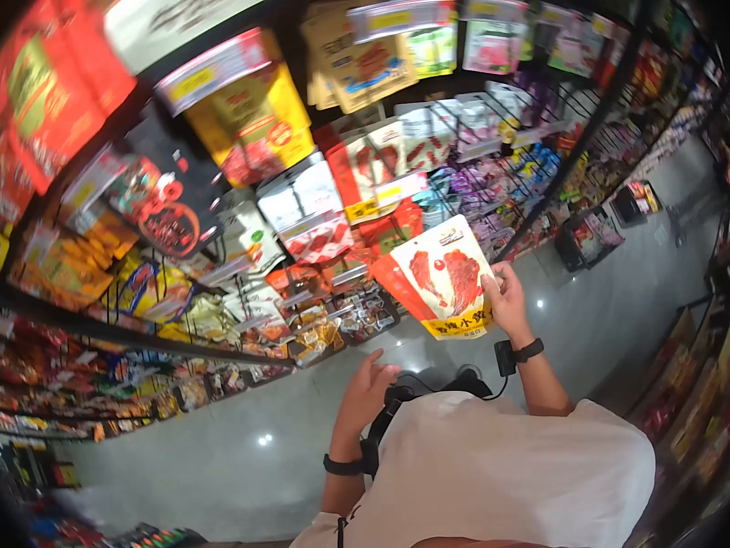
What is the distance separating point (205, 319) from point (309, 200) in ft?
1.741

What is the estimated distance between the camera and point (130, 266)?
523mm

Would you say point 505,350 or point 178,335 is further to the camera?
point 178,335

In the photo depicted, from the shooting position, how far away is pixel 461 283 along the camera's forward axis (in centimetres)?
47.7

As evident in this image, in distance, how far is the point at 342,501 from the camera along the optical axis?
1.136 ft

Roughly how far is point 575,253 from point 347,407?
1.555 m

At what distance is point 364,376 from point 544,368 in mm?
318

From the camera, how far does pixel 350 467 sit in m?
0.368

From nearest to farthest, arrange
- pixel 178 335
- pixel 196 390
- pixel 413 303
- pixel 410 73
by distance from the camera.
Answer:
pixel 410 73 → pixel 413 303 → pixel 178 335 → pixel 196 390

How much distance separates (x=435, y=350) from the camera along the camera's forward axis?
4.782 feet

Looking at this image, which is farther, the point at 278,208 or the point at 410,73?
the point at 278,208

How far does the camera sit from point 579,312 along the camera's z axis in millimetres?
1310

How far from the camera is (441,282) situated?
1.595ft

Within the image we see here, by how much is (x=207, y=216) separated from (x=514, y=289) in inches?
20.06

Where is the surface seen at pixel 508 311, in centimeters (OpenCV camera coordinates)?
(24.7, 6.5, 43.6)

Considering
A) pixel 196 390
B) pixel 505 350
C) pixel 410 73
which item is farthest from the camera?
pixel 196 390

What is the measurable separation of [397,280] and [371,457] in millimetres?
323

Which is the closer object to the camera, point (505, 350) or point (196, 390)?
point (505, 350)

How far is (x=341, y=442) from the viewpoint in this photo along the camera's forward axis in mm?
374

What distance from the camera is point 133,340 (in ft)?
4.029

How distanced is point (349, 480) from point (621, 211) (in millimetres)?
2170

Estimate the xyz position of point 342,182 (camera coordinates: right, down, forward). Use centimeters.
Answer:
(-5.0, -20.7, 61.3)

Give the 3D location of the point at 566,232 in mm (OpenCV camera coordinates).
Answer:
(1167, -239, 1305)
